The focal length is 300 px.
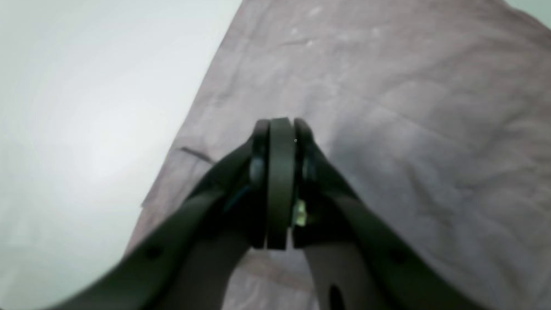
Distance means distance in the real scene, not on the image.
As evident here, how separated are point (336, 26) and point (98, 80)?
0.164m

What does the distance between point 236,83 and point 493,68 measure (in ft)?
0.616

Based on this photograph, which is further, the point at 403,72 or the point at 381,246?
the point at 403,72

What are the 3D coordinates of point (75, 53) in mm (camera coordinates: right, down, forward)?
(-130, -67, 197)

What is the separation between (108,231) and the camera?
0.199 metres

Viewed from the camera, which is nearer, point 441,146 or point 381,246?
point 381,246

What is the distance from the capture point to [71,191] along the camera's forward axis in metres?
0.198

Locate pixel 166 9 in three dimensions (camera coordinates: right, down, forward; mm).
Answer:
(-73, -97, 200)

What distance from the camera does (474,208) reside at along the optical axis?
21.3cm

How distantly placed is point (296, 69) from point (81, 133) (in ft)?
0.487

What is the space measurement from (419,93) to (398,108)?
0.062 feet

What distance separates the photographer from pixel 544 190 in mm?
217

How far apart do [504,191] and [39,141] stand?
324mm

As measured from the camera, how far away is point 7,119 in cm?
19.5

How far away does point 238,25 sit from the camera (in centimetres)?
20.3

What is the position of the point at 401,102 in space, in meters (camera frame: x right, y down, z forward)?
(0.090, -0.037, 0.211)

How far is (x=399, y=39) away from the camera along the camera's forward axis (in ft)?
0.690

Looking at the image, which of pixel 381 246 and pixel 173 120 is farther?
pixel 173 120

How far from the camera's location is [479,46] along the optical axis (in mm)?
214

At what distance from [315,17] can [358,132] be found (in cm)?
8.6

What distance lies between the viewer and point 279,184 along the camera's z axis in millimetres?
93
